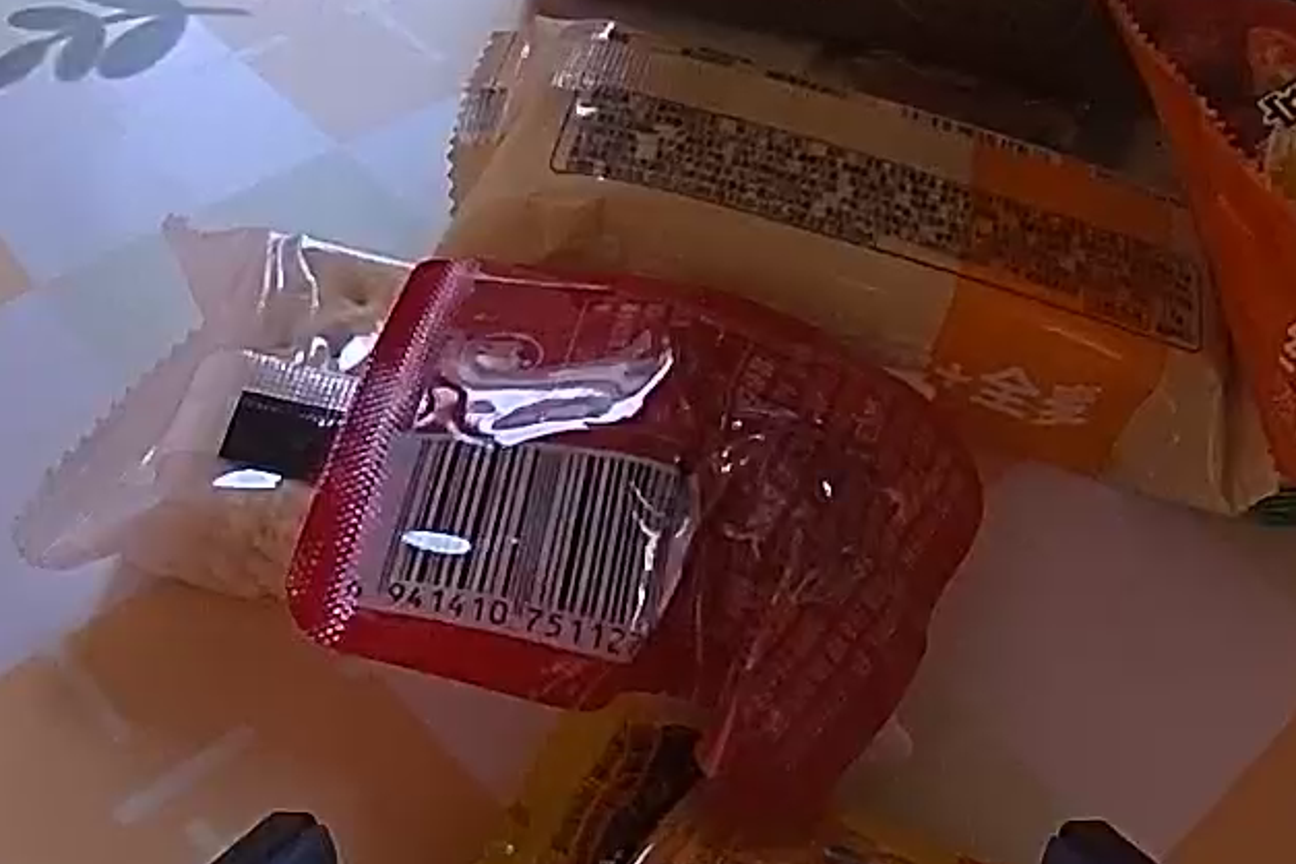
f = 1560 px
The width across the red pouch at (585, 492) works out to 0.07m.
